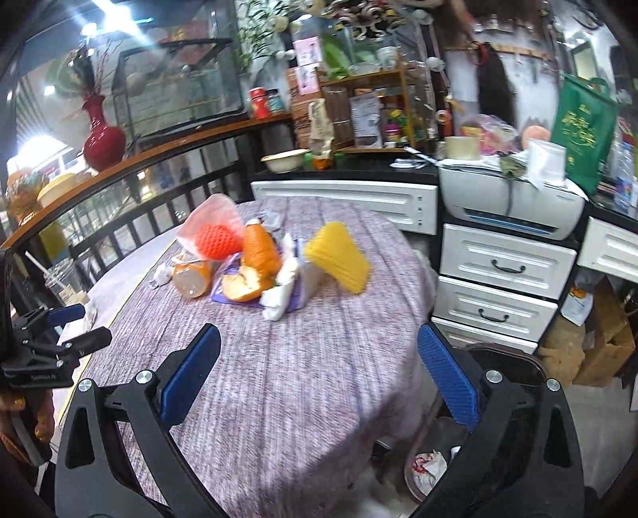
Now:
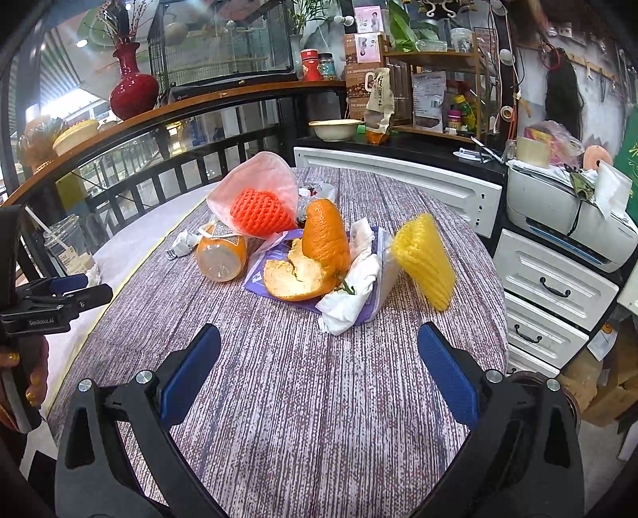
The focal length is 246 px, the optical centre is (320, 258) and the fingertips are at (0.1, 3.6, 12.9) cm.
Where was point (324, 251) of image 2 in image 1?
[256, 259]
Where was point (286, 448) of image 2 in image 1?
[241, 400]
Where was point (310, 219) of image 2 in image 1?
[246, 239]
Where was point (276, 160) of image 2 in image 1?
[225, 200]
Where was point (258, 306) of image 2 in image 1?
[221, 310]
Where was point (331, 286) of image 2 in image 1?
[268, 285]
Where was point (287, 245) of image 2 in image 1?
[238, 263]
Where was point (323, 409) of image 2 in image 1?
[265, 370]
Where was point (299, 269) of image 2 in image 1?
[249, 280]
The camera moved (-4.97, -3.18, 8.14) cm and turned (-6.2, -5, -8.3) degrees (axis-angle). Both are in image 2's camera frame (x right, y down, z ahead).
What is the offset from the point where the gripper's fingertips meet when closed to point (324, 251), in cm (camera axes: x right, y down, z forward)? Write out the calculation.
In image 1: (256, 259)
Lens distortion: small
Without the rotation = (256, 259) rotated by (6.2, 5, 8.3) degrees = (280, 225)
Parallax in x = 280 - 324 = -44 px
Pixels from centre = 280 - 320 = -40 px
Depth = (focal length * move right - pixels from centre * move ahead) / parallax = (246 * (-4.97) - (-40) * 8.14) / (-44) = (-1222.62 - (-325.6)) / (-44) = -897.02 / (-44) = 20.4 cm
Right of the camera = (x - centre x) * depth / focal length = (324 - 320) * 20.4 / 246 = 0.3 cm
Down from the camera = (y - centre y) * depth / focal length = (251 - 258) * 20.4 / 246 = -0.6 cm
From the fingertips = (right, down, depth) - fingertips = (0.3, -0.6, 20.4) - (0.1, 3.6, 12.9) = (0.2, -4.2, 7.5) cm
Between the fingers? no
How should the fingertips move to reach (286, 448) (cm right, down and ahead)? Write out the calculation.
In image 1: (241, 400)
Lens distortion: too large to triangulate
Depth ≈ 13.1 cm
Right of the camera ≈ -2.3 cm
Down from the camera ≈ 13.2 cm
From the fingertips = (right, down, depth) - fingertips = (-2.3, 13.2, 13.1) - (0.1, 3.6, 12.9) = (-2.4, 9.6, 0.2) cm
Between the fingers? no
